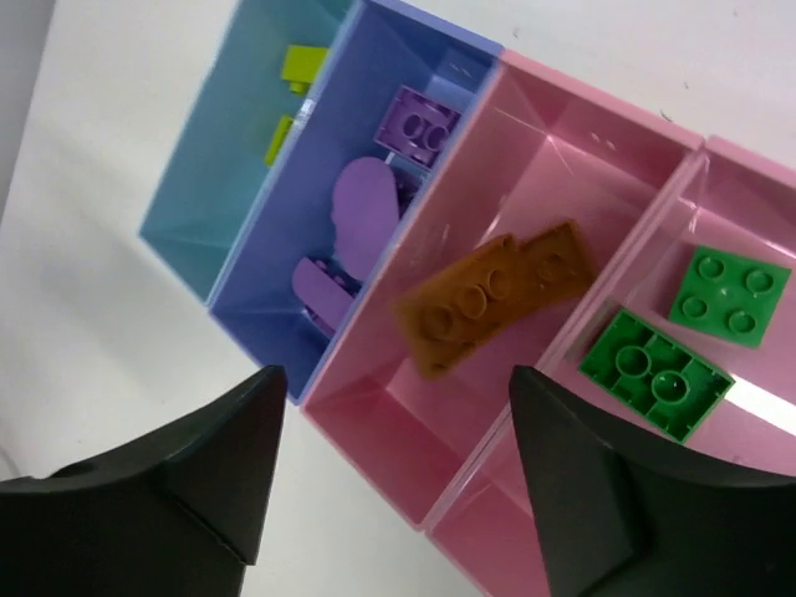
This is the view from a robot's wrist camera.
Cutting a strip off one side of this photo to lose the purple end brick at pixel (416,129) but keep the green brick at pixel (634,361), which side should I cut, left or right?
Answer:
left
Which border of the image, left or right, is farther from the blue bin at pixel (217,171)?
Answer:
right
With a horizontal ruler's zero at the left edge of the photo, which has the smaller reading, the purple end brick at pixel (416,129) or the green brick at pixel (634,361)?
Answer:
the purple end brick
